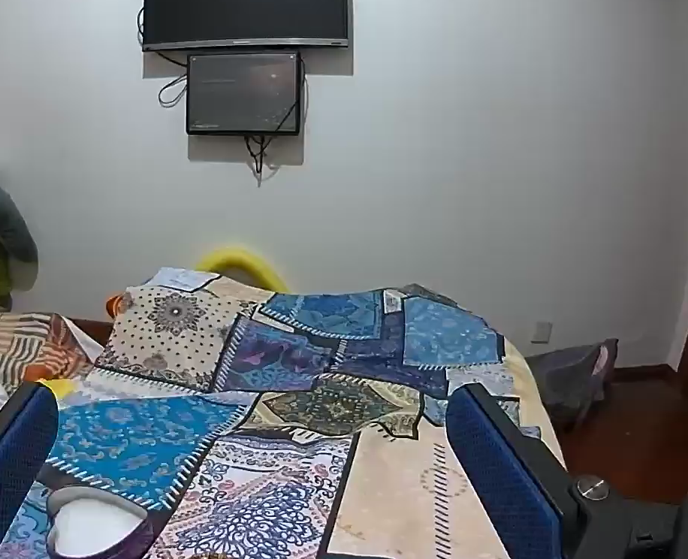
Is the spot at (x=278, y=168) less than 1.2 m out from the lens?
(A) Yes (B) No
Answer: (B)
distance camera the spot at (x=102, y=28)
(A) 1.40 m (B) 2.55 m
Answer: (A)
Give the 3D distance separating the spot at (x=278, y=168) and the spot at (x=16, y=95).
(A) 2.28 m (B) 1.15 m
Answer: (B)
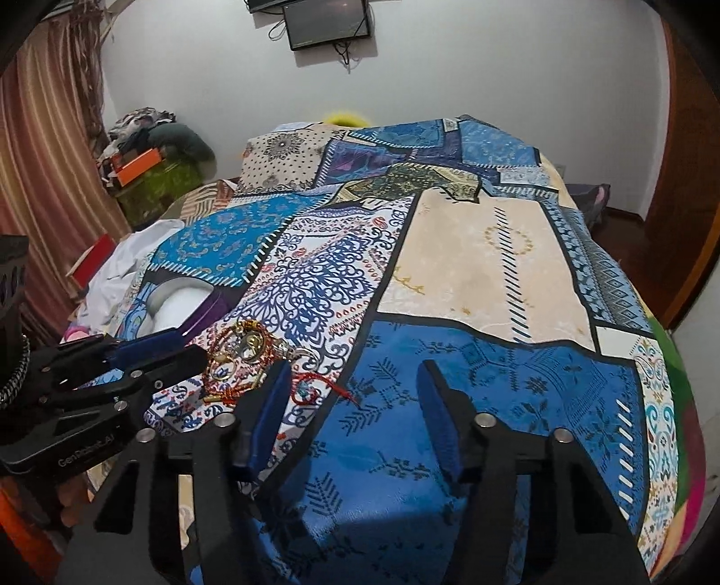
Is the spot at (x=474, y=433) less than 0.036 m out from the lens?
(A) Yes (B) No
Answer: (B)
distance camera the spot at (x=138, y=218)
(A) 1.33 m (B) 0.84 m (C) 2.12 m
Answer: (A)
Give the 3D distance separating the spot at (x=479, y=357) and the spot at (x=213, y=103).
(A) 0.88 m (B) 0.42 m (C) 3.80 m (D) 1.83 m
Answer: (D)
